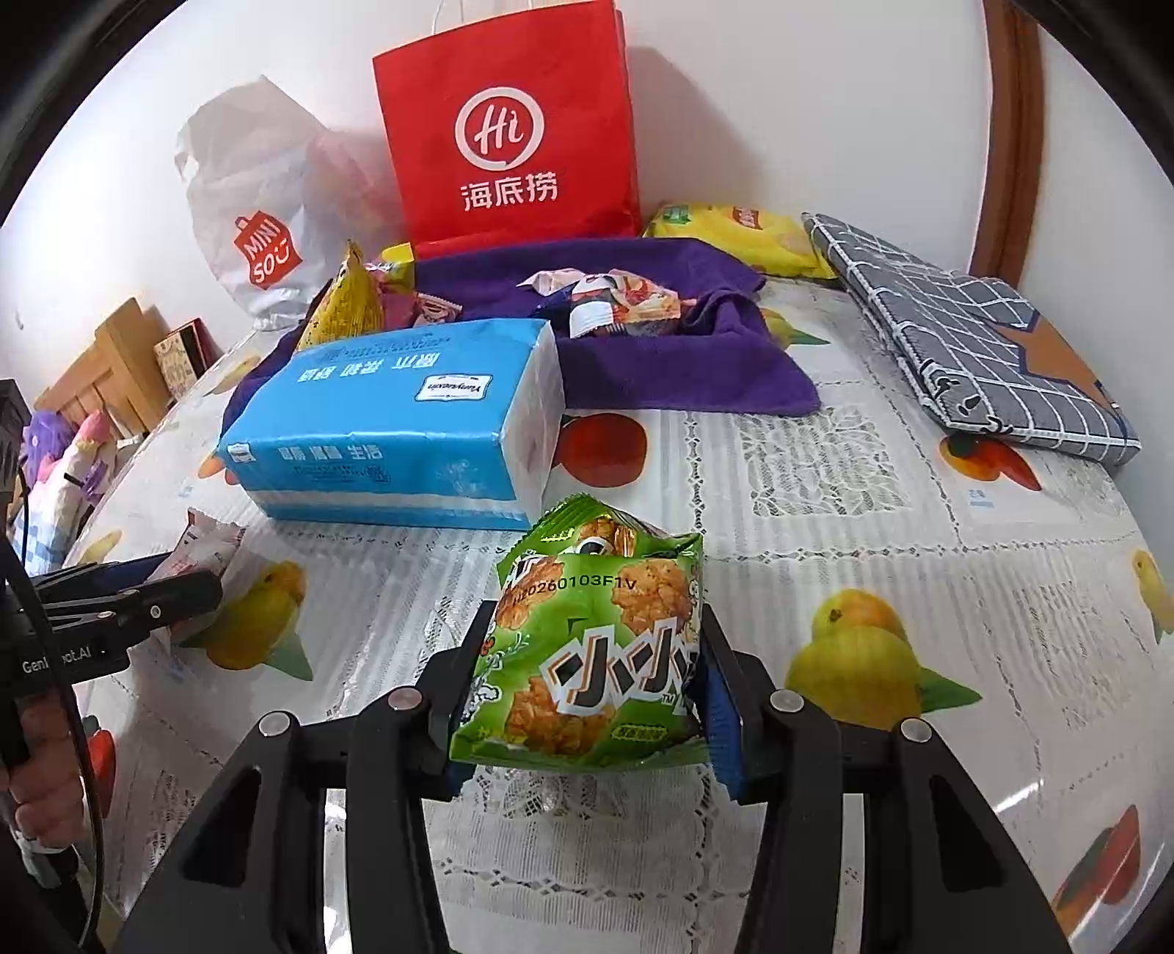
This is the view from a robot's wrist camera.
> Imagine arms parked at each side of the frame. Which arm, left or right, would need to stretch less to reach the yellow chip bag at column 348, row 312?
Left.
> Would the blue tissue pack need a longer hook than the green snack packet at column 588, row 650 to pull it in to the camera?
Yes.
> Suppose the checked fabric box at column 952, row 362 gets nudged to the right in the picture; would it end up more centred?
No.
